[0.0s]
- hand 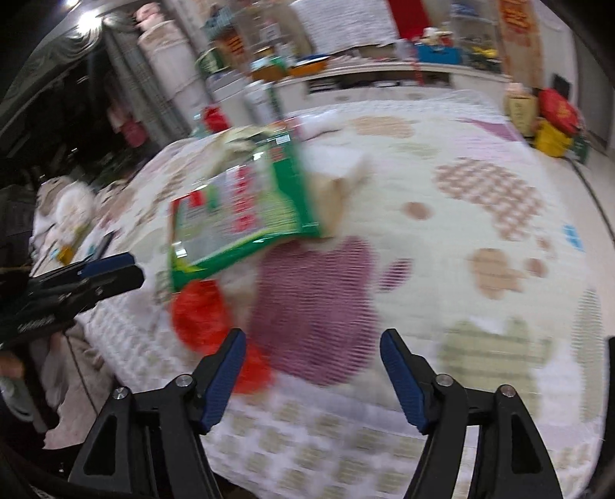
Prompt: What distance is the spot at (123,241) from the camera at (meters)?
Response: Around 0.378 m

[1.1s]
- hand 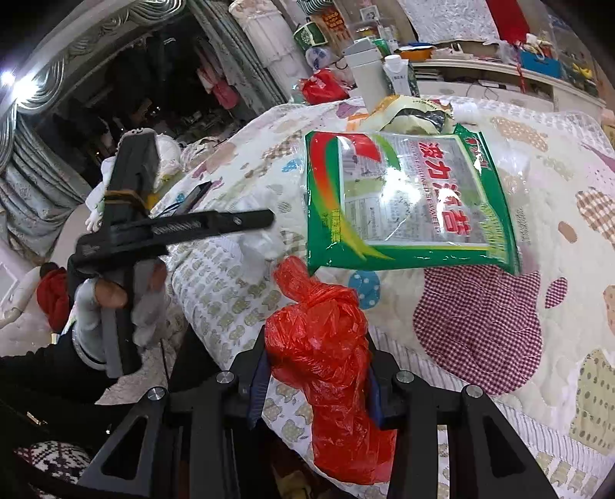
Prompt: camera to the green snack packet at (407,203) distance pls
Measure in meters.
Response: Around 0.124 m

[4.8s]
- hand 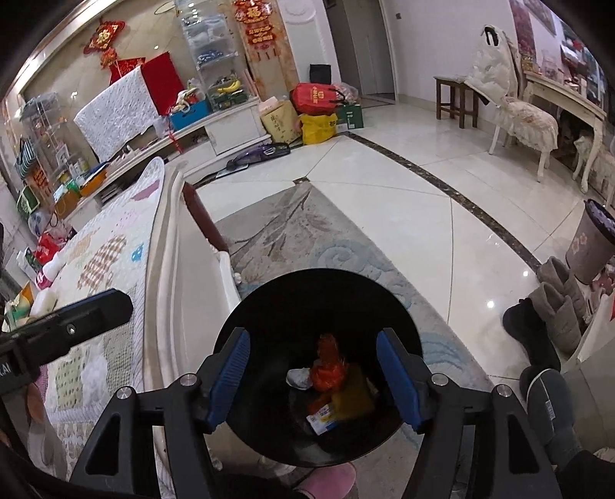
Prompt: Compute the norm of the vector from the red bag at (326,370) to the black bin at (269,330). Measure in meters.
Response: Around 0.116 m

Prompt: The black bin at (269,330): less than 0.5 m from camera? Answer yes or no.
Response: Yes

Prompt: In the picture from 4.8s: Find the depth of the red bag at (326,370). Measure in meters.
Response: Around 0.339 m

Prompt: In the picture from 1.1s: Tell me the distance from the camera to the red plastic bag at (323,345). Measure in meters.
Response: Around 0.090 m

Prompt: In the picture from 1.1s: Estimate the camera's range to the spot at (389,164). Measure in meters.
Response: Around 0.132 m

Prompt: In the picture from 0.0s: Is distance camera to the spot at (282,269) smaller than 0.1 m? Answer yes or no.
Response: No

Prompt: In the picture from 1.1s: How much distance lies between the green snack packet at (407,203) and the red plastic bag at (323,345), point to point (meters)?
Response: Around 0.091 m

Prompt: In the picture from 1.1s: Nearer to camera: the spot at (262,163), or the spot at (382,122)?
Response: The spot at (382,122)

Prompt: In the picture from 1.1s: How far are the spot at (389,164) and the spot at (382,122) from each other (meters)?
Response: Around 0.097 m

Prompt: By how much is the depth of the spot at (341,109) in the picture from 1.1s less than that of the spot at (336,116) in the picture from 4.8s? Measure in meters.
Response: 0.995 m

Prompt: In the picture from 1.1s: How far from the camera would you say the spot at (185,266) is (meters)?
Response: Around 0.309 m

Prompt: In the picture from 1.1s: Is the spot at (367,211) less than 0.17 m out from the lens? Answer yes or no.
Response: Yes

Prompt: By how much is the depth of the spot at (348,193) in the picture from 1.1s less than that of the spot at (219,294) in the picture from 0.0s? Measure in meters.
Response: 0.029 m

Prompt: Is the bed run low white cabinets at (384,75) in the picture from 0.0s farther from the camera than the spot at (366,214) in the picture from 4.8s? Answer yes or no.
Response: Yes

